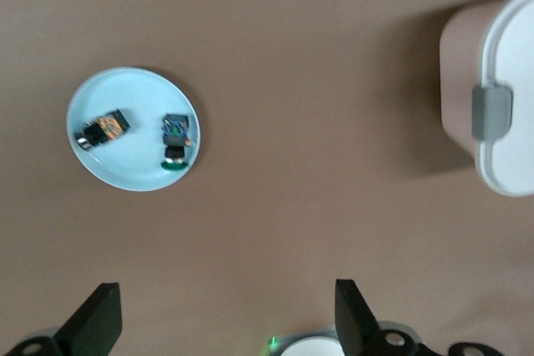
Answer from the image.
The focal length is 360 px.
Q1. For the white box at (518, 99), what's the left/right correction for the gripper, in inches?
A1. 11.5 in to the right, approximately.

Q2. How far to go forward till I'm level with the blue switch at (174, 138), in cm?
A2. 35.2 cm from the fingertips.

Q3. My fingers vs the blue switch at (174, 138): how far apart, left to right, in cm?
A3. 10.0 cm to the left.

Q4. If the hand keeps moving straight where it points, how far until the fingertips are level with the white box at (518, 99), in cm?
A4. 22.7 cm.

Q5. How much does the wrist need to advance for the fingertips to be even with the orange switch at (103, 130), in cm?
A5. Estimated 34.8 cm.

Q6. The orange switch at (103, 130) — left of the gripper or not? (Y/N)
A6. Y

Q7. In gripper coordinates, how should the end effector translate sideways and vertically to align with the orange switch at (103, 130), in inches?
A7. It's 7.8 in to the left and 2.3 in up.

